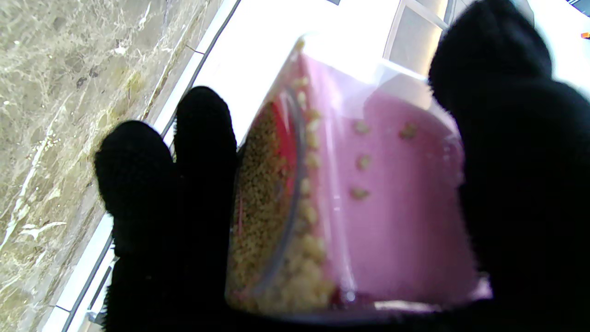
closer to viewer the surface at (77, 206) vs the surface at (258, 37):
The surface at (77, 206)
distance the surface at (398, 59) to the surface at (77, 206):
64.5 centimeters
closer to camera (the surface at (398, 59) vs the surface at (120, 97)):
The surface at (120, 97)
